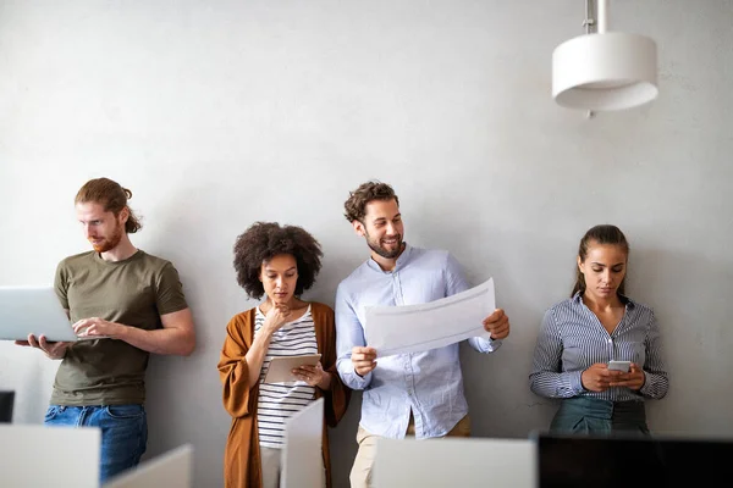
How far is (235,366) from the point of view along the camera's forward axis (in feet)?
9.55

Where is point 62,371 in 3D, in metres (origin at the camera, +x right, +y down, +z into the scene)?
(-1.42, 0.60, 3.07)

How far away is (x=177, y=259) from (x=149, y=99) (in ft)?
2.85

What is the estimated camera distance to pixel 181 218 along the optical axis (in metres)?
3.41

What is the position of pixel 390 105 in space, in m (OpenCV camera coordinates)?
(0.12, -0.68, 3.22)

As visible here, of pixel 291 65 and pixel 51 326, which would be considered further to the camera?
pixel 291 65

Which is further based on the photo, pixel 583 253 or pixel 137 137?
pixel 137 137

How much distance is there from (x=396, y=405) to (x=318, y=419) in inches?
29.0

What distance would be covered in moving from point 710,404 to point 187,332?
244 cm

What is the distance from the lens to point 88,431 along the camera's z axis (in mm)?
1517

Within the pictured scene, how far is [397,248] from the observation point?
2.84 meters

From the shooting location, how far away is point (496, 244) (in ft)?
10.2

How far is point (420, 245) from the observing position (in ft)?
10.3

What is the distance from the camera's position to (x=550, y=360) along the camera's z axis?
2.90m

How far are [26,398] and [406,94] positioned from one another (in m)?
2.58

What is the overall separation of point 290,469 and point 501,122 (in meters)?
2.01

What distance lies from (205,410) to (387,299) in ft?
3.86

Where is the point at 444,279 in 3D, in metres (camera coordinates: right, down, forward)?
(0.34, 0.16, 2.87)

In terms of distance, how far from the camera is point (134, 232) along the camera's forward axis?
338cm

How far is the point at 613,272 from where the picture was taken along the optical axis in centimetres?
279
